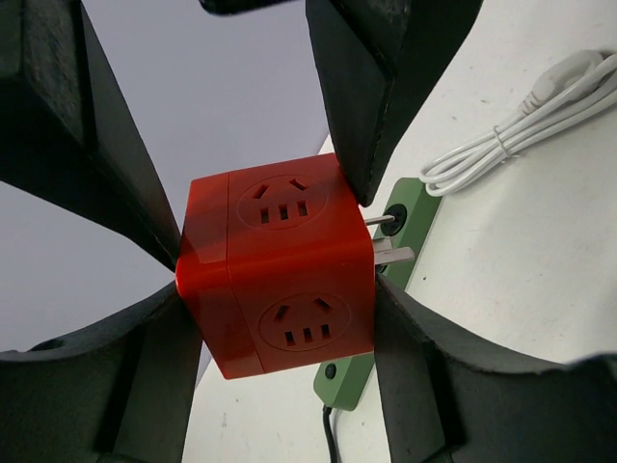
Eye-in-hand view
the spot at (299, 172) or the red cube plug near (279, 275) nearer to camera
red cube plug near (279, 275)
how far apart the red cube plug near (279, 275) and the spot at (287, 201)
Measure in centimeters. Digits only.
3.0
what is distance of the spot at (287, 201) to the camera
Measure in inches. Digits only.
5.1
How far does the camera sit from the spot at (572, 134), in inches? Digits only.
11.4
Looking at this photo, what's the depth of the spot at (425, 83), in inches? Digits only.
3.7
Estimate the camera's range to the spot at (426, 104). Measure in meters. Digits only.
0.464
